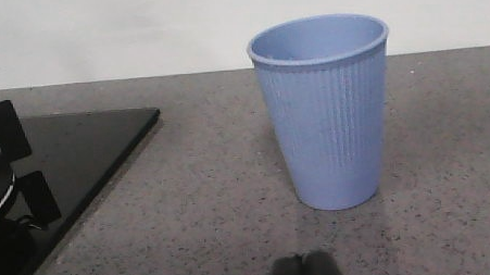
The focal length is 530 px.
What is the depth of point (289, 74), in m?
0.28
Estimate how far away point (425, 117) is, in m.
0.43
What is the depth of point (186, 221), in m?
0.35
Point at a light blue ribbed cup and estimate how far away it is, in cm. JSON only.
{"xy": [319, 65], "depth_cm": 27.1}
